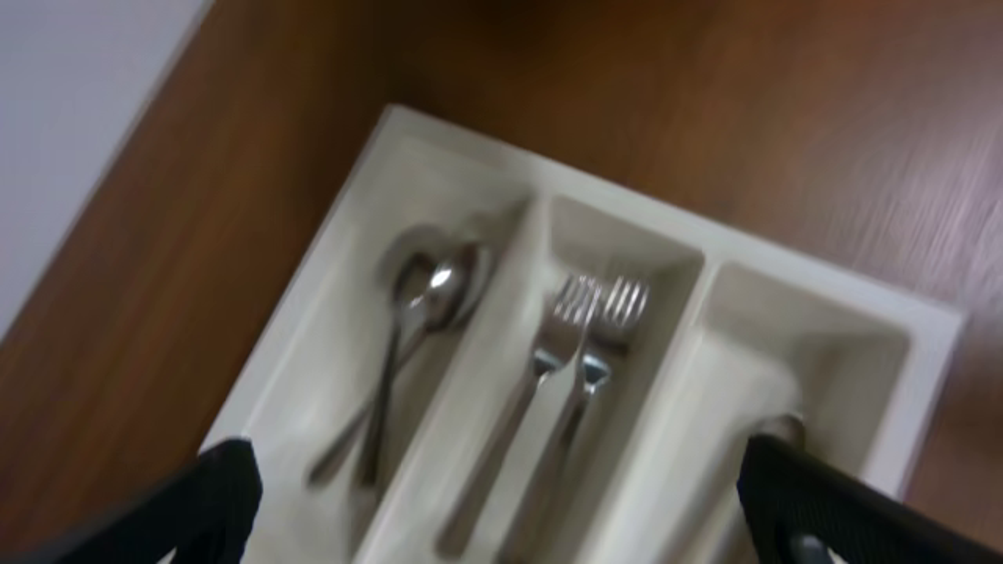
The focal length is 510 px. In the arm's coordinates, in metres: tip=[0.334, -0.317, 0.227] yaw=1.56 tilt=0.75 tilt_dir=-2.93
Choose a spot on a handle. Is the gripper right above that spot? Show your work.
Handle: at (455, 538)
Where the gripper would land: (576, 438)
Gap right in the image ≈ -0.074 m
Gap up in the image ≈ -0.060 m
Image right, in the arm's axes = (cos(yaw), sin(yaw)) = (cos(1.56), sin(1.56)) = (0.011, 1.000)
Image up, in the arm's axes = (-sin(yaw), cos(yaw)) = (-1.000, 0.011)
Move = gap right × image right + gap up × image up = -0.074 × (0.011, 1.000) + (-0.060) × (-1.000, 0.011) = (0.059, -0.075) m
New position = tip + move = (0.334, -0.317) + (0.059, -0.075) = (0.393, -0.392) m
Length of the move = √(0.059² + (-0.075)²) = 0.095 m
Lined up (within 0.02 m)? 0.095 ≥ 0.02, so no
